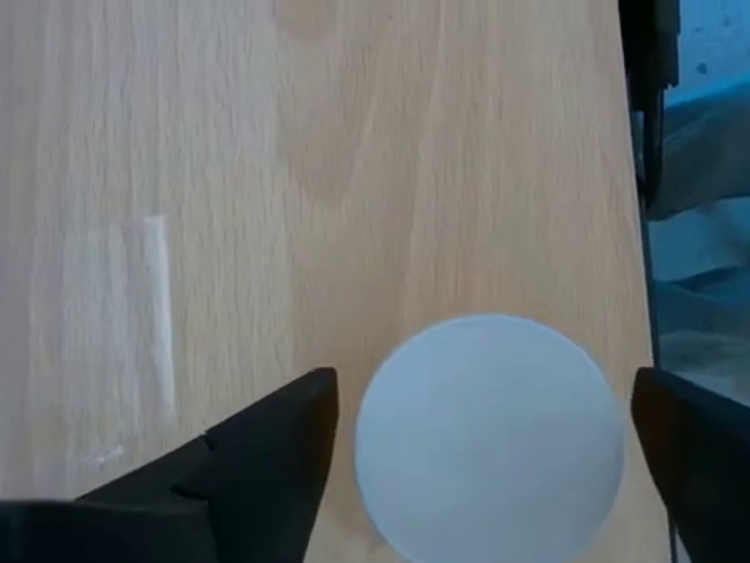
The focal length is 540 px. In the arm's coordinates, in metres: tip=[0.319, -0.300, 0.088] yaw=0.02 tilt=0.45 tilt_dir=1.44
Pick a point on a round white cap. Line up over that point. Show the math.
Round white cap: at (488, 450)
Going straight down, the gripper lands at: (482, 398)
Error right in the image ≈ -0.002 m
Error up in the image ≈ -0.007 m
Image right, in the arm's axes = (cos(yaw), sin(yaw)) = (cos(0.02), sin(0.02)) = (1.000, 0.020)
Image up, in the arm's axes = (-sin(yaw), cos(yaw)) = (-0.020, 1.000)
Move = error right × image right + error up × image up = -0.002 × (1.000, 0.020) + (-0.007) × (-0.020, 1.000) = (-0.002, -0.007) m
Goal = tip + move = (0.319, -0.300) + (-0.002, -0.007) = (0.317, -0.307) m
Distance to move = √((-0.002)² + (-0.007)²) = 0.007 m
Lined up already (within 0.02 m)? 0.007 < 0.02, so yes
